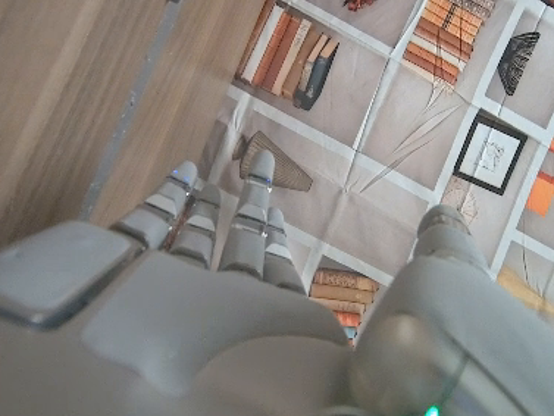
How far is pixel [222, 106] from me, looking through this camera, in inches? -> about 20.8in
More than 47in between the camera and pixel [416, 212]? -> nope
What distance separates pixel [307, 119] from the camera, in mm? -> about 537mm
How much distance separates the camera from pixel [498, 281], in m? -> about 0.558m
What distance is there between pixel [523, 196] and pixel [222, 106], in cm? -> about 53.3cm
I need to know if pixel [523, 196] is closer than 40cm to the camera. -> nope
